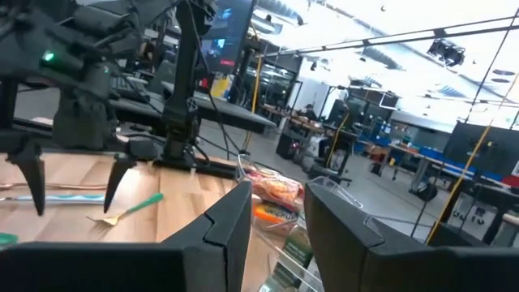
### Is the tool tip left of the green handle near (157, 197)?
no

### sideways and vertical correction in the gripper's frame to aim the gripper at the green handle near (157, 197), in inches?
To center the green handle near (157, 197) on the tool axis, the gripper moves 7.4 inches left and 7.7 inches down.

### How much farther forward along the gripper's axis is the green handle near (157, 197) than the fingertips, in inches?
The forward offset of the green handle near (157, 197) from the gripper's fingertips along the gripper's axis is 12.2 inches.

